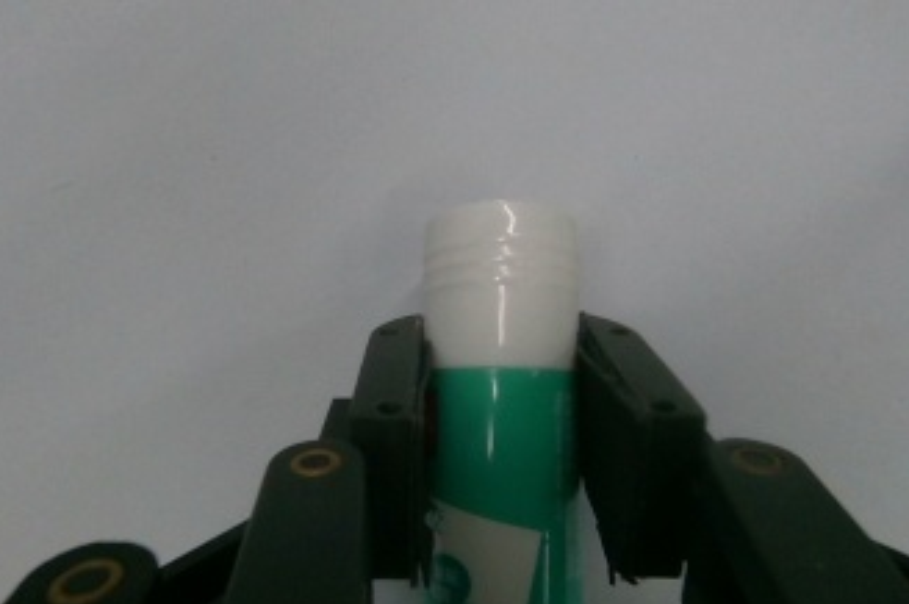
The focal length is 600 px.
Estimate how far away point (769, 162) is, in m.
0.123
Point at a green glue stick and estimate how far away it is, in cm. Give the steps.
Pixel: (502, 253)
Endpoints: (440, 433), (573, 431)
Apparent size = √((573 − 440)² + (433 − 431)²) = 133 px
Real size ≈ 1.7 cm
Depth = focal length × real size ÷ apparent size = 600 × 1.7 ÷ 133 = 7.7 cm
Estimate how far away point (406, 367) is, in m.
0.080
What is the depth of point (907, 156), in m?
0.122
